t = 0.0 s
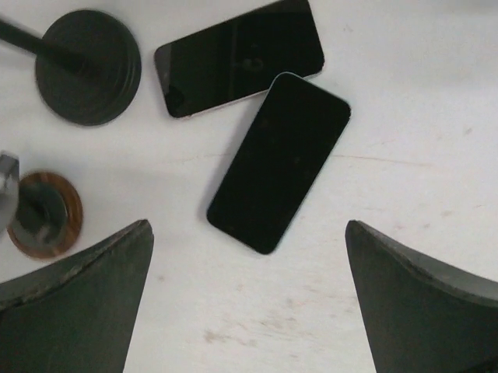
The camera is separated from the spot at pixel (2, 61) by 36 centimetres.
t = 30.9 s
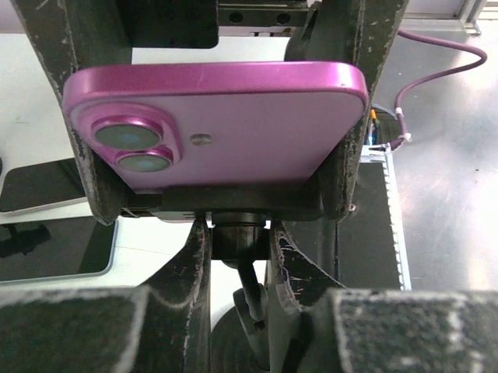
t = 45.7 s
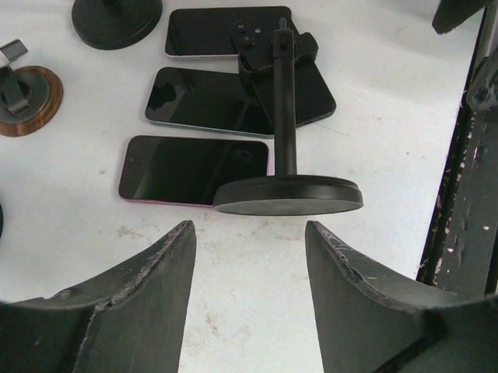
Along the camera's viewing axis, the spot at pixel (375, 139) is 33 centimetres out.
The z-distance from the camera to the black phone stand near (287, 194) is 21 centimetres.
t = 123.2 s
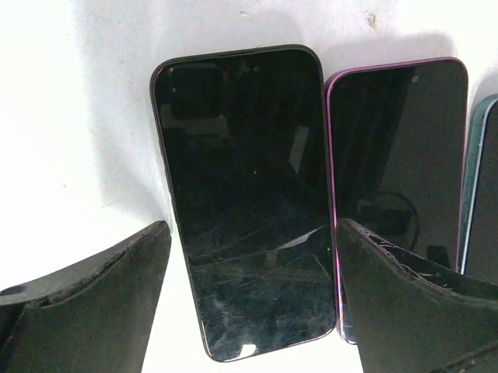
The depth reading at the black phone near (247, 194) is 15 centimetres.
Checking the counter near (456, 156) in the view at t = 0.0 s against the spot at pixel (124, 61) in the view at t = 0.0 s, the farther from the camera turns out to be the spot at pixel (124, 61) in the view at t = 0.0 s.
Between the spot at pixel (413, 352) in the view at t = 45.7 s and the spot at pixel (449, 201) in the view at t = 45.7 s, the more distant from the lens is the spot at pixel (449, 201) in the view at t = 45.7 s.
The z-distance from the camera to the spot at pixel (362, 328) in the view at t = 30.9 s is 3 centimetres.
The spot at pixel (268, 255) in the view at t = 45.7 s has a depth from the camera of 31 centimetres.
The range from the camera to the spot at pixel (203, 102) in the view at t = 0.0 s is 30 centimetres.
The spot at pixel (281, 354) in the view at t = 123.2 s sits 18 centimetres from the camera.
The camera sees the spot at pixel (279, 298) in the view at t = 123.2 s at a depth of 17 centimetres.
